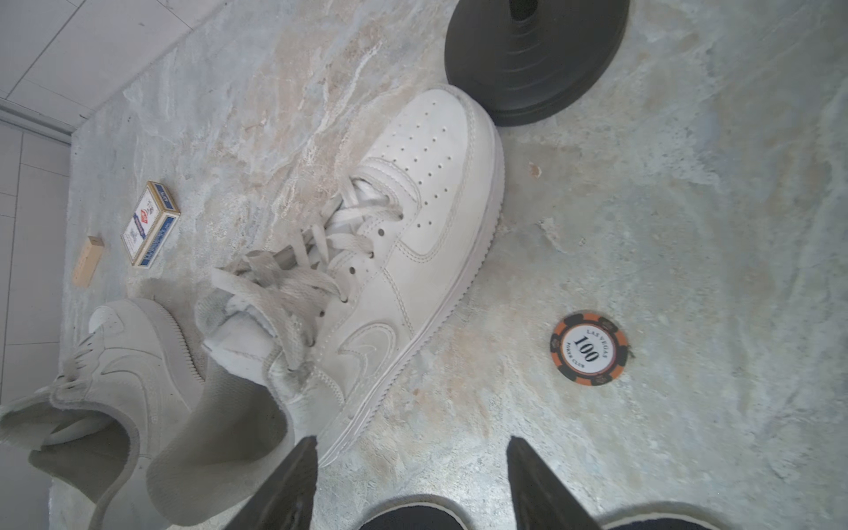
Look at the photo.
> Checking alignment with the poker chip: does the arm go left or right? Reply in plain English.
Compared with the jaws, the poker chip is off to the right.
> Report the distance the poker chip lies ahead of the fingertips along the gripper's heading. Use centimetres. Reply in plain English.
In the pointing direction, the distance still to close between the jaws and the poker chip is 8 cm.
